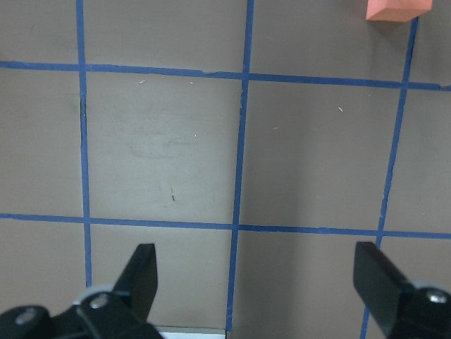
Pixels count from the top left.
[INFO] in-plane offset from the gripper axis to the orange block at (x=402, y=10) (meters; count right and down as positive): [+0.20, -0.18]
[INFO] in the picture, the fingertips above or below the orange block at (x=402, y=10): below
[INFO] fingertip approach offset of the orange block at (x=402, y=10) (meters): 0.31
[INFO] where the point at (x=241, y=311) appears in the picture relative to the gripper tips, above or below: below
